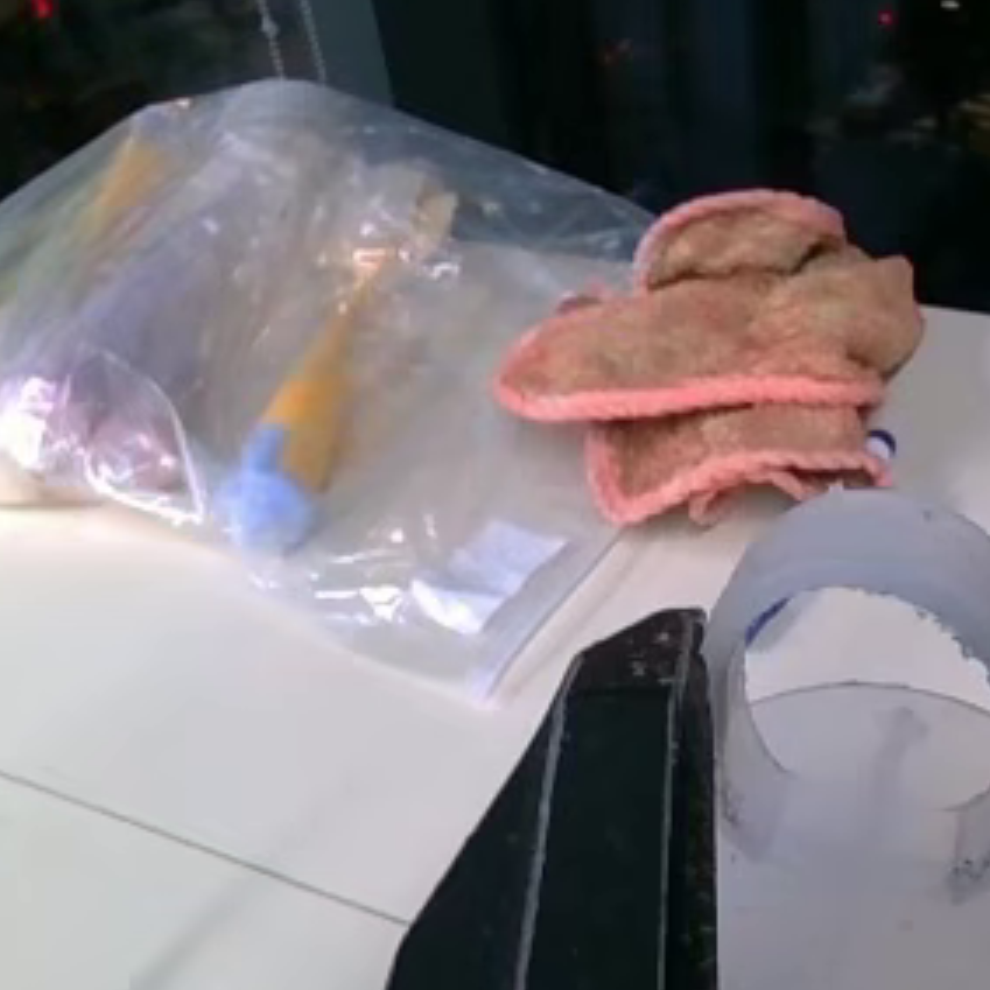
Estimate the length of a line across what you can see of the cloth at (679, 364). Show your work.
Physical size ≈ 17.4 cm
Opposite edges: (503, 403), (920, 313)
Size in the image = √((920 - 503)² + (403 - 313)²) = 427 px
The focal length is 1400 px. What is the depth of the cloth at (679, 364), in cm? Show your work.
Depth = focal length · physical size / size in the image = 1400 · 17.4 / 427 = 57.0 cm
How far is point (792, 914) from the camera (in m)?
0.103
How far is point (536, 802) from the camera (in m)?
0.073
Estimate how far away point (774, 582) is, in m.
0.098
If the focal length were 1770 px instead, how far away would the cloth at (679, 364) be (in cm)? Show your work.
Depth = focal length · physical size / size in the image = 1770 · 17.4 / 427 = 72.1 cm
